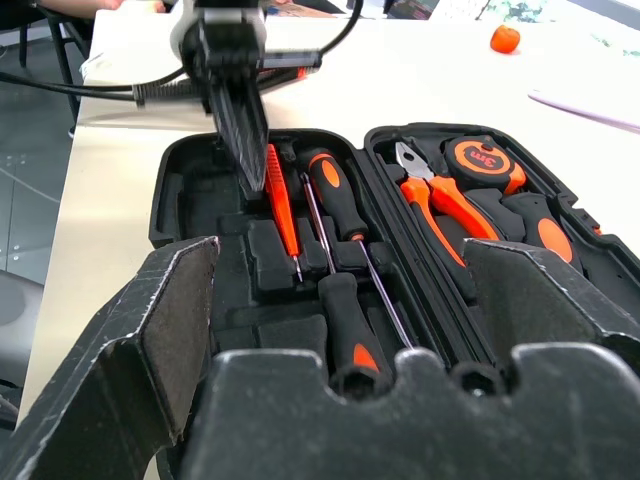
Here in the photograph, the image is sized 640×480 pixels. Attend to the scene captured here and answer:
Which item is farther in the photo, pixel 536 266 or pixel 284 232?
pixel 284 232

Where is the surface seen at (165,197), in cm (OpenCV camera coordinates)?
(-9.3, -2.6, 24.6)

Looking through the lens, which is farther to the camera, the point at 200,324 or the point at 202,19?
the point at 202,19

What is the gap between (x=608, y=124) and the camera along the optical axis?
1.407ft

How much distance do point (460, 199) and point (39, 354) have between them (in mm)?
261

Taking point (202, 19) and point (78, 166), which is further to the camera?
point (78, 166)

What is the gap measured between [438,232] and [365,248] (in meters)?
0.046

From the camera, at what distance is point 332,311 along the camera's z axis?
206mm

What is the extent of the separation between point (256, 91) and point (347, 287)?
0.136m

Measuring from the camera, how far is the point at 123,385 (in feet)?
0.191

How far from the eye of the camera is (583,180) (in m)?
0.336

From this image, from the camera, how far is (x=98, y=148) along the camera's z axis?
30.4cm

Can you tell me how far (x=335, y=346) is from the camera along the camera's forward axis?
0.194 m

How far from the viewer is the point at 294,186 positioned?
0.913 feet

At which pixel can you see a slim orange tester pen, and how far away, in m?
[281, 205], 0.252 m

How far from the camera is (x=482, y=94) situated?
45.1 centimetres

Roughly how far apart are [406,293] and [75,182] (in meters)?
0.238

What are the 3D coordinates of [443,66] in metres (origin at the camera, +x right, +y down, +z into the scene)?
(0.164, -0.220, 0.499)
